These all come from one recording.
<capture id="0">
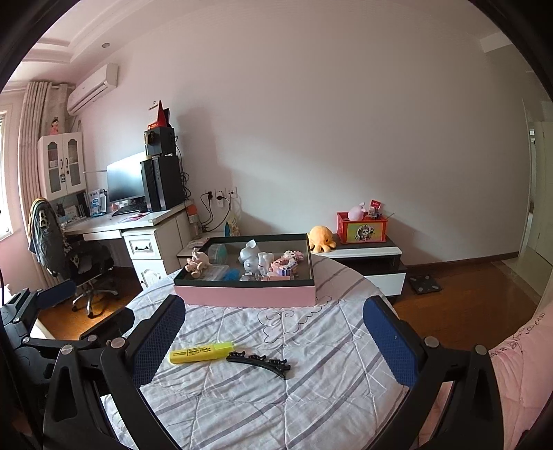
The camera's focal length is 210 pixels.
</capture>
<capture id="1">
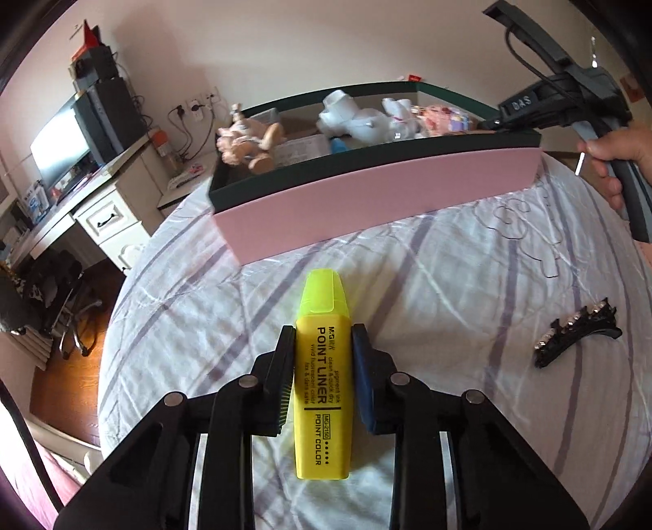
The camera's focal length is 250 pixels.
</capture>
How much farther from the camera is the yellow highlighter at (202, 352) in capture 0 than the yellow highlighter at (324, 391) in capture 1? 17.6 cm
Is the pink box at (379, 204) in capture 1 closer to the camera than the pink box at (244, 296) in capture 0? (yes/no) yes
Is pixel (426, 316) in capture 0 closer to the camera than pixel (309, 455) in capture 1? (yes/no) no
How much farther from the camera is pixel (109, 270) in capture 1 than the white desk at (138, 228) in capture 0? 28.2 cm
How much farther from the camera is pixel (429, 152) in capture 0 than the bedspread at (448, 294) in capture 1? 109.3 cm
